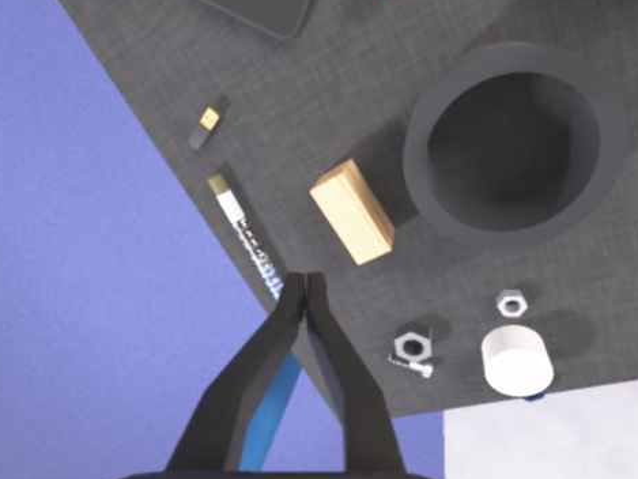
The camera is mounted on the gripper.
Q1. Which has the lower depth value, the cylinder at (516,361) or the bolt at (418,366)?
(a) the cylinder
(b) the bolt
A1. a

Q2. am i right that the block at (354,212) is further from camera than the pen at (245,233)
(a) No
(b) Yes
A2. a

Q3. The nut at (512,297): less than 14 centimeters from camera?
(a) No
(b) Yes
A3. a

